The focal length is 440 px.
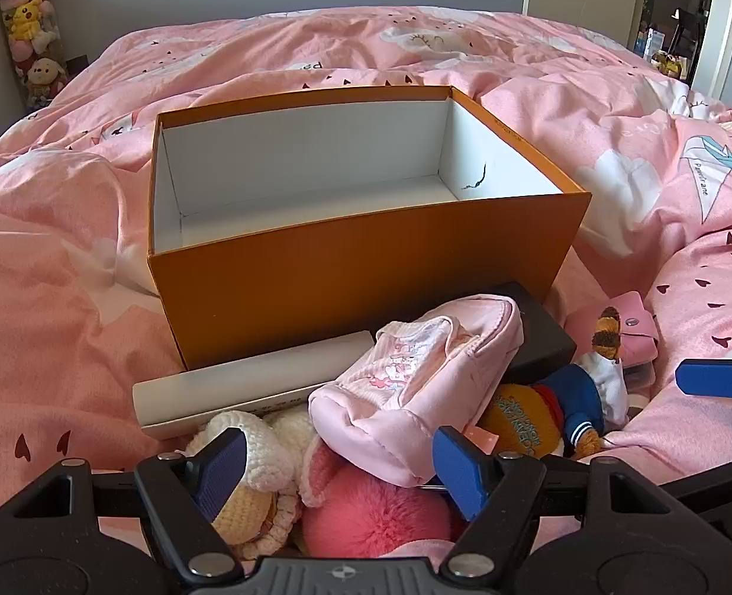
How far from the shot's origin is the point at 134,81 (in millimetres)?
671

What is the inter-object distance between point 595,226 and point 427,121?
0.671ft

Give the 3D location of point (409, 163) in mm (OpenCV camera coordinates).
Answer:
(49, -151, 481)

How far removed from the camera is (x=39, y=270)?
0.265 metres

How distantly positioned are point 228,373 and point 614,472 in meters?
0.224

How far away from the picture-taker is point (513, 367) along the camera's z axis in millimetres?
258

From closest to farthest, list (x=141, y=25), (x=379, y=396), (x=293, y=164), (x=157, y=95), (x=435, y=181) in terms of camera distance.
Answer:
(x=379, y=396) < (x=293, y=164) < (x=435, y=181) < (x=157, y=95) < (x=141, y=25)

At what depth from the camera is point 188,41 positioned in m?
0.975

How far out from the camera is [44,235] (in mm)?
298

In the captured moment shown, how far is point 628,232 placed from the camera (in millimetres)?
368

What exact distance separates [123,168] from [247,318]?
0.365 m

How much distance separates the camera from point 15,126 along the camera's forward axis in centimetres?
57.4

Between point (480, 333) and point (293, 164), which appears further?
point (293, 164)

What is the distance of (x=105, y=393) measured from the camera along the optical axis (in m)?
0.263

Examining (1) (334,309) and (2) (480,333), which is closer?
(2) (480,333)

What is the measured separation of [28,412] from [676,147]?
0.636 meters

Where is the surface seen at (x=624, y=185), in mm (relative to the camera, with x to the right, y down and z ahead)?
(261, -118, 383)

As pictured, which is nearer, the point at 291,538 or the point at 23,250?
the point at 291,538

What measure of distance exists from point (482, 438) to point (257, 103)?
33.8cm

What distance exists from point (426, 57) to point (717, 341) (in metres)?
0.783

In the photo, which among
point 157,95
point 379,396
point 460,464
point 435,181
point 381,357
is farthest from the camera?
point 157,95

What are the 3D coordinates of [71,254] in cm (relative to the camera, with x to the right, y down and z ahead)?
(-24.5, -4.0, 31.0)

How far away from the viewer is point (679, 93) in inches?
20.98
